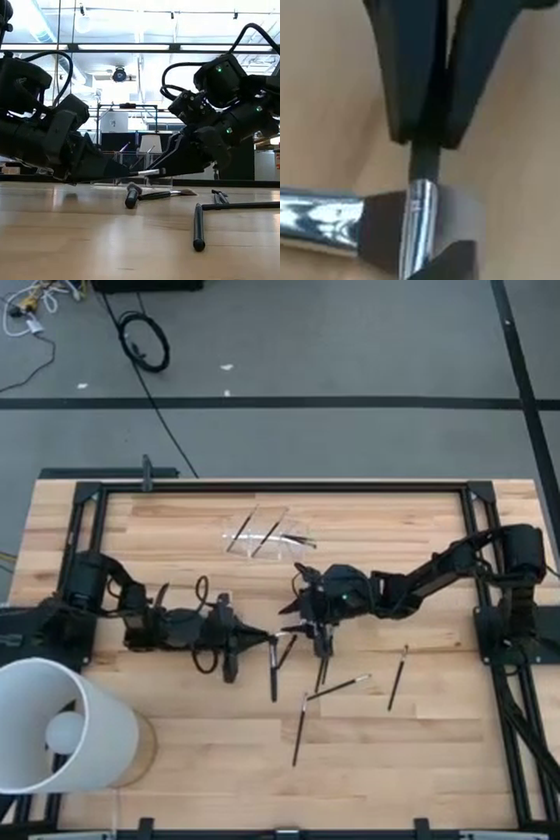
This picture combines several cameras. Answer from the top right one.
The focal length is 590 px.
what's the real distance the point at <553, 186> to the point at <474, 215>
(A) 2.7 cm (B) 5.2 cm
A
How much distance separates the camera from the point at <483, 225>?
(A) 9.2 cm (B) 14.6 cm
B
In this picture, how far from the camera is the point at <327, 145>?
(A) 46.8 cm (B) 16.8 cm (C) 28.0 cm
B
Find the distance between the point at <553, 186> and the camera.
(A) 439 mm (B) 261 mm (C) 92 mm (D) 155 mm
D
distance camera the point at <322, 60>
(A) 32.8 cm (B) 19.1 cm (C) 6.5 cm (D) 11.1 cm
B
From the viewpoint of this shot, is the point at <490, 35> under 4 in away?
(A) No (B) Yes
A
